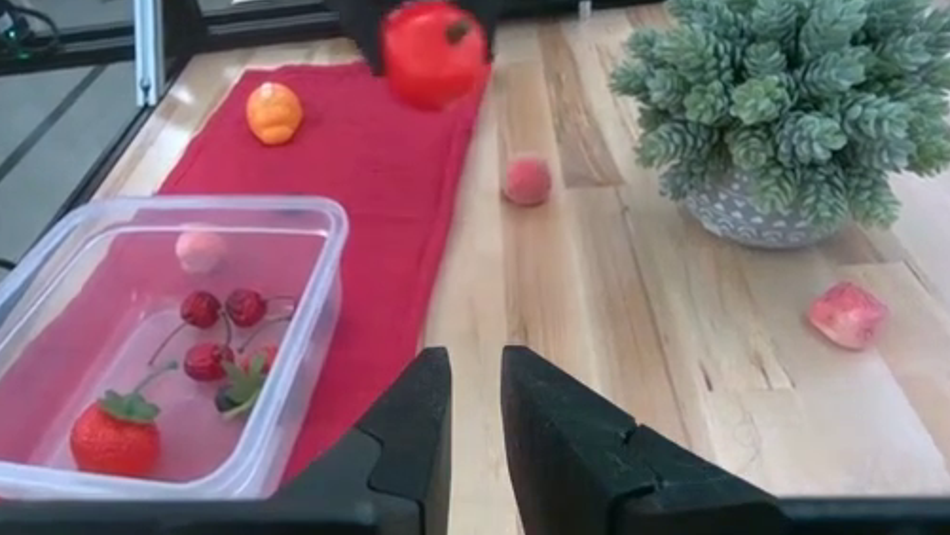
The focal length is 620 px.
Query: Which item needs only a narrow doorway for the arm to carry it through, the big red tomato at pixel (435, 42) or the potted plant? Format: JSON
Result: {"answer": "the big red tomato"}
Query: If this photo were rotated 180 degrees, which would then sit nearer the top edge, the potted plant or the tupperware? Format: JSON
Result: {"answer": "the tupperware"}
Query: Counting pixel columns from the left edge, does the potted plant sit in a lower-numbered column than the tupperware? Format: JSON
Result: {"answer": "no"}
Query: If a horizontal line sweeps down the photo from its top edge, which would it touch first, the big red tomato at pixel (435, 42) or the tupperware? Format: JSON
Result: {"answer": "the big red tomato"}
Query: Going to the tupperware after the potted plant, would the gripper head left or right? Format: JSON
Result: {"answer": "left"}
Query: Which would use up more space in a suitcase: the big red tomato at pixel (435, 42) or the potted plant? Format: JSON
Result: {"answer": "the potted plant"}
